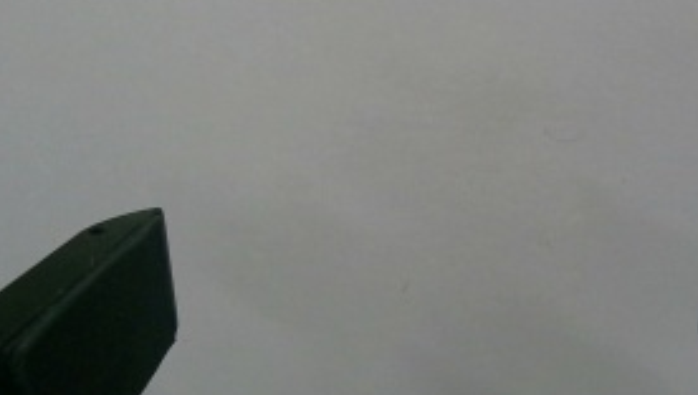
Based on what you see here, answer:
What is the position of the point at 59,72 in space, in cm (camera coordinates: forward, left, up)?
(25.7, 13.1, 5.7)

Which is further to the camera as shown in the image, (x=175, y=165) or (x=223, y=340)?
(x=175, y=165)

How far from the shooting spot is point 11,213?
8.77 inches

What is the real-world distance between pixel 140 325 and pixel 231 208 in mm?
125

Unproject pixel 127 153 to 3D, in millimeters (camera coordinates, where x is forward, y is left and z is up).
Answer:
(227, 89, 18)

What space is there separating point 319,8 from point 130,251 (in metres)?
0.19

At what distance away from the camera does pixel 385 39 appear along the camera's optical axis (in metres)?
0.23

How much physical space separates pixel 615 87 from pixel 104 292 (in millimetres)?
192

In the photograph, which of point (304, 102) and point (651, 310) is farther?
point (304, 102)

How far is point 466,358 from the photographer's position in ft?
0.54

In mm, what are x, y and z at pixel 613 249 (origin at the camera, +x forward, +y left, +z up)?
(172, -86, -17)

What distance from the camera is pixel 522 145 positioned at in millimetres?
197

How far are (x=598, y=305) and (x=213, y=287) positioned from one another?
12.6 centimetres

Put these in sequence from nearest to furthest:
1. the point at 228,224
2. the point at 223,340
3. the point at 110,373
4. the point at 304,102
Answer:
the point at 110,373, the point at 223,340, the point at 228,224, the point at 304,102

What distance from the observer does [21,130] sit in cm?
24.3

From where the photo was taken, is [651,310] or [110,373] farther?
[651,310]

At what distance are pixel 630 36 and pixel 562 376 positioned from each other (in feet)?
0.45

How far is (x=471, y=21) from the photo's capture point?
0.23 metres

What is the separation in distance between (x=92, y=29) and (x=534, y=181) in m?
0.21

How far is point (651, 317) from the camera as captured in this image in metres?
0.16

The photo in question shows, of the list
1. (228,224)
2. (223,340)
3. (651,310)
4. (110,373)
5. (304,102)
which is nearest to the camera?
(110,373)

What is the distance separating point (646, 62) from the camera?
0.20 meters

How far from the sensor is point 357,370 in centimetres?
16.8
